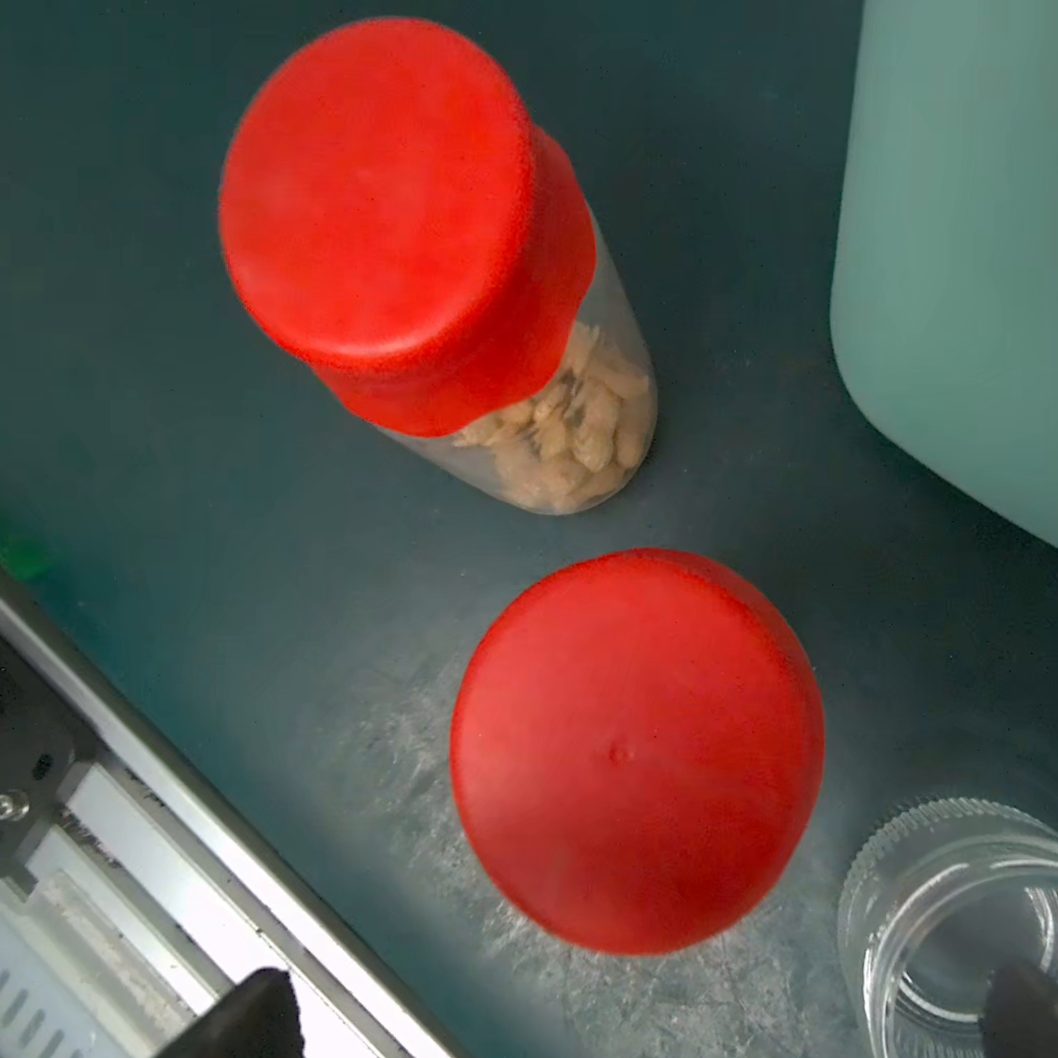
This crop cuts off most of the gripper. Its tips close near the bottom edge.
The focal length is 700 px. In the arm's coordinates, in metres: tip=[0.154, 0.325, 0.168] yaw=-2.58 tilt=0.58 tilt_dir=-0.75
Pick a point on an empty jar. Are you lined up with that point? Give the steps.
Empty jar: pixel (941, 888)
Where the gripper would land: (660, 950)
Gap right in the image ≈ 0.062 m
Gap up in the image ≈ -0.008 m, after correcting for the viewing angle (in raw pixels, the point is above the landing spot)
Image right, in the arm's axes = (cos(yaw), sin(yaw)) = (cos(-2.58), sin(-2.58)) = (-0.846, -0.533)
Image up, in the arm's axes = (-sin(yaw), cos(yaw)) = (0.533, -0.846)
Move = gap right × image right + gap up × image up = 0.062 × (-0.846, -0.533) + (-0.008) × (0.533, -0.846) = (-0.057, -0.026) m
Target = tip + move = (0.154, 0.325) + (-0.057, -0.026) = (0.097, 0.299) m
Length of the move = √((-0.057)² + (-0.026)²) = 0.063 m
Lined up (within 0.02 m)? 0.063 ≥ 0.02, so no
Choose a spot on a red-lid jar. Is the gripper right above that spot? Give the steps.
Red-lid jar: pixel (634, 747)
Where the gripper would land: (660, 950)
Gap right in the image ≈ -0.005 m
Gap up in the image ≈ 0.030 m
Image right, in the arm's axes = (cos(yaw), sin(yaw)) = (cos(-2.58), sin(-2.58)) = (-0.846, -0.533)
Image up, in the arm's axes = (-sin(yaw), cos(yaw)) = (0.533, -0.846)
Move = gap right × image right + gap up × image up = -0.005 × (-0.846, -0.533) + 0.030 × (0.533, -0.846) = (0.020, -0.023) m
Target = tip + move = (0.154, 0.325) + (0.020, -0.023) = (0.174, 0.302) m
Length of the move = √(0.020² + (-0.023)²) = 0.030 m
Lined up (within 0.02 m)? 0.030 ≥ 0.02, so no
